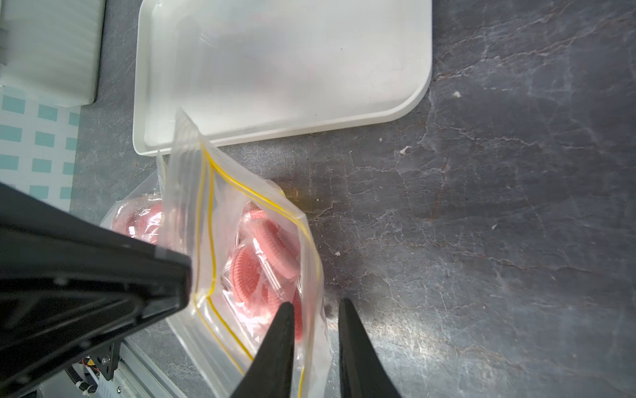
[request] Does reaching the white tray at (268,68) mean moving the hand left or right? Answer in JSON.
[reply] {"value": "left"}
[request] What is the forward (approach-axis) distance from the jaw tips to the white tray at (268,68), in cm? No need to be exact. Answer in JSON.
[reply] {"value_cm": 20}
